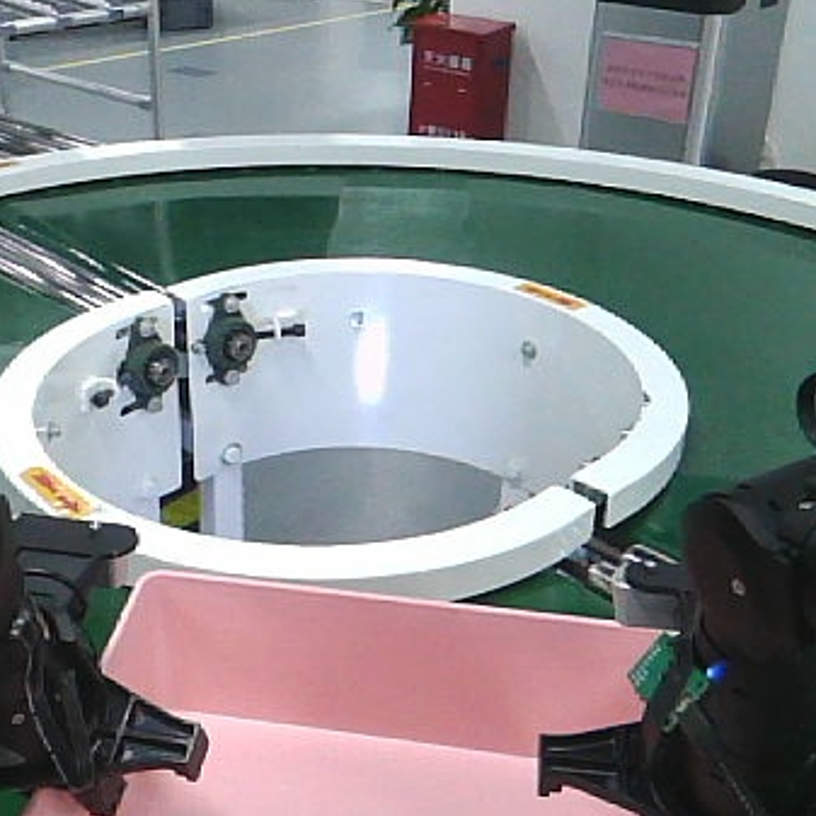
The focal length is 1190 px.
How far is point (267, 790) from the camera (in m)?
0.692
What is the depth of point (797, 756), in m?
0.461
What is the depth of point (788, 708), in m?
0.439
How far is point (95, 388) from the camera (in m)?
1.195
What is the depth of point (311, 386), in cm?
139.8
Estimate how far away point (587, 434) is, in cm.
123.4
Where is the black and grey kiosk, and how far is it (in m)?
(667, 61), 3.320 m
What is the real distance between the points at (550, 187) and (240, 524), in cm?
71.9
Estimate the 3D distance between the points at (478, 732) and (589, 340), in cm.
59.1
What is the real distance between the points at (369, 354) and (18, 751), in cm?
91.5
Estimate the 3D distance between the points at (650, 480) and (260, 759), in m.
0.416
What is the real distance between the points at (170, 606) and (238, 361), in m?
0.635
